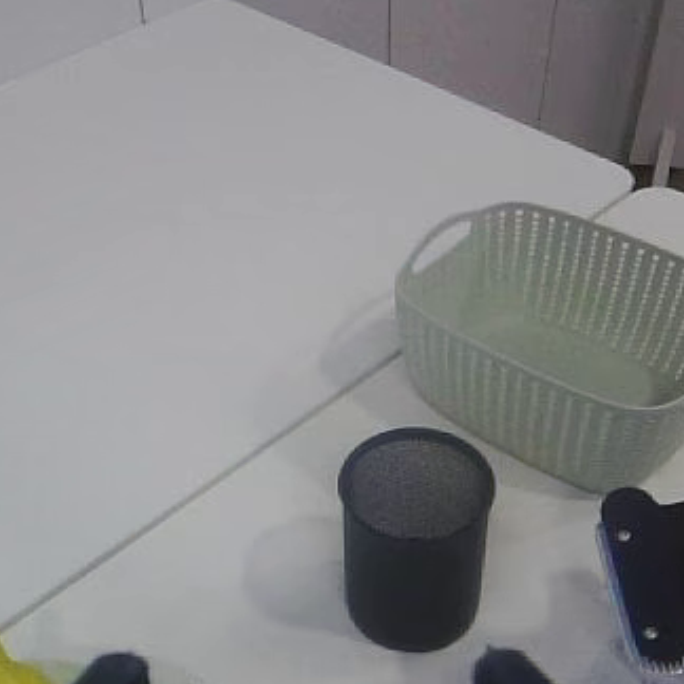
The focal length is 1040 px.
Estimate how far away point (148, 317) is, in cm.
82.0
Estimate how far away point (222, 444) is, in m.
0.721
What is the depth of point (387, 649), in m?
0.598
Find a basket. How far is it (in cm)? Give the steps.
Location: (571, 340)
Edges: (506, 450), (610, 231)
Size in pixels = sqrt((610 - 506)^2 + (450 - 231)^2) = 242 px
Actual size: about 17.3 cm
Depth = focal length * actual size / size in pixels = 1040 * 17.3 / 242 = 74.3 cm
